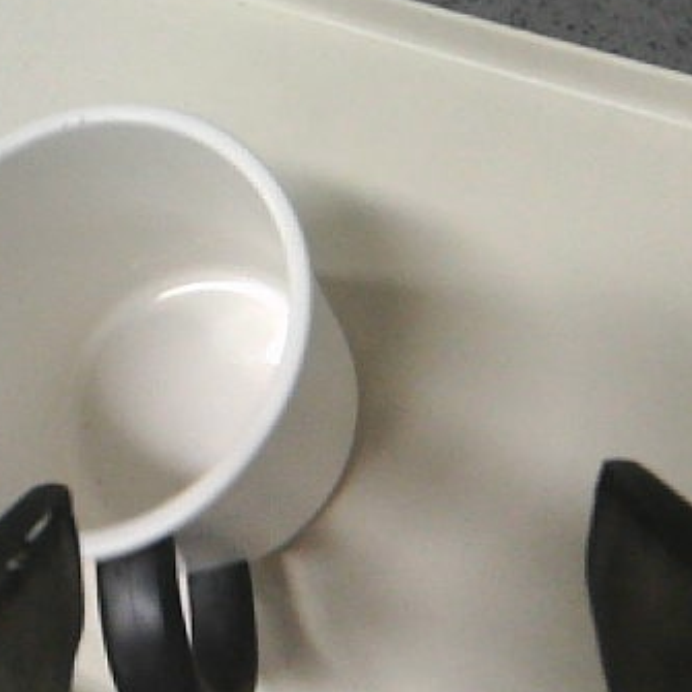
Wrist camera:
> What left-right and up-down translation of the end effector aligns it with the handle at 178,647, leaving depth alone in centimeters? Format: JSON Use signs: + is right and up.
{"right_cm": -3.1, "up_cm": -6.2}
> Work out how far the gripper fingertips are from the plate at 558,277. Answer in centimeters. Format: JSON
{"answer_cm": 17.6}
> Tell me the sideways offset of the mug at 85,317 relative to the end effector. Answer in centimeters. Format: JSON Count right as positive.
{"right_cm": -7.2}
> How far forward, along the gripper's axis, is the handle at 178,647 from the tips of the jaws in centimeters? Format: JSON
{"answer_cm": 5.6}
> How deep is the mug at 85,317 relative to the fingertips, in the gripper's pointing direction in centimeters? Format: JSON
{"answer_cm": 16.7}
